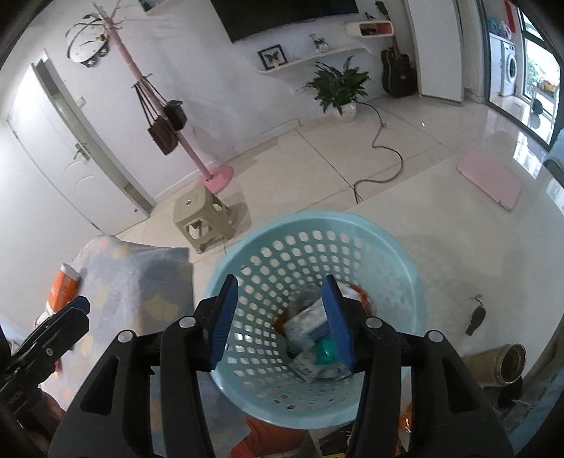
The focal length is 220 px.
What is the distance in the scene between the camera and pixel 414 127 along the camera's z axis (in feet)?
4.22

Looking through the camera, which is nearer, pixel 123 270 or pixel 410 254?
pixel 123 270

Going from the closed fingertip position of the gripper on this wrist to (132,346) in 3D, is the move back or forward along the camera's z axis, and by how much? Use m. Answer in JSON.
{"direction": "back", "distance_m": 0.072}

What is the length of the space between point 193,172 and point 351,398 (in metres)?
1.93

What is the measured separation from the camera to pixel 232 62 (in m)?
1.21

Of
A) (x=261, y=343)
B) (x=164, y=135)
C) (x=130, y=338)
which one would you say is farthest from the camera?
(x=164, y=135)

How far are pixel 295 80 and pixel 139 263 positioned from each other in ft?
5.67

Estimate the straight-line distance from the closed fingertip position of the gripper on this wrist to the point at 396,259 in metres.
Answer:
0.15

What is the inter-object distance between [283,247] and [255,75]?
1569 millimetres

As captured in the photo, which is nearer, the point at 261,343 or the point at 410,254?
the point at 261,343

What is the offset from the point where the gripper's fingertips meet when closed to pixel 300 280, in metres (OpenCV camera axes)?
(0.033, 0.056, 0.253)

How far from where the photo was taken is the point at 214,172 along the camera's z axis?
1.69 m

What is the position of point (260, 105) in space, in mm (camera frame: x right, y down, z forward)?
(-168, -987, 1529)

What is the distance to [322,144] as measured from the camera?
1.48 metres

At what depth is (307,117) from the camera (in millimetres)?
1702

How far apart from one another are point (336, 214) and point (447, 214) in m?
0.43

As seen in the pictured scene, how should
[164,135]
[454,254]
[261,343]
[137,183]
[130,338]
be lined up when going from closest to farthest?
[130,338] → [261,343] → [454,254] → [164,135] → [137,183]

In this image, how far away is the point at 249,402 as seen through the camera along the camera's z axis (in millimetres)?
172

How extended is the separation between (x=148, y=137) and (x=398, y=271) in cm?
184.9

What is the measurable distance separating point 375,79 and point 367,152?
37.94 inches

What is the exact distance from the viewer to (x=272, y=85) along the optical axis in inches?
56.10

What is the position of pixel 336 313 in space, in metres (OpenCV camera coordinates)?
(0.024, 0.037, 0.089)

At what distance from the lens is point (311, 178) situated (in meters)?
1.31

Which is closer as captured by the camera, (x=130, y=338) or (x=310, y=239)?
(x=130, y=338)

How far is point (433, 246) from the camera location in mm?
435

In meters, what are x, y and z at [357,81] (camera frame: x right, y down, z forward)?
(0.528, -1.030, 1.196)

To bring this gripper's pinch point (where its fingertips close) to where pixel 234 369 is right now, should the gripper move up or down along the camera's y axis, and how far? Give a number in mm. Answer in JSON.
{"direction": "down", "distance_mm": 136}
